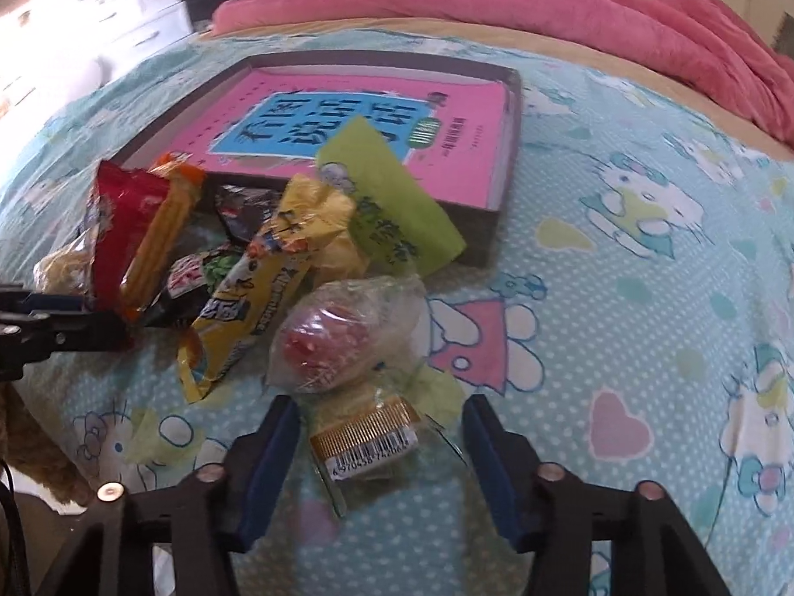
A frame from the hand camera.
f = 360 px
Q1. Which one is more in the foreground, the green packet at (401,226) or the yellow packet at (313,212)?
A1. the yellow packet

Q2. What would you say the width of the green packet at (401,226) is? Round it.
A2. 4 cm

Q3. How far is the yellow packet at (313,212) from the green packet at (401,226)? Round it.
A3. 4 cm

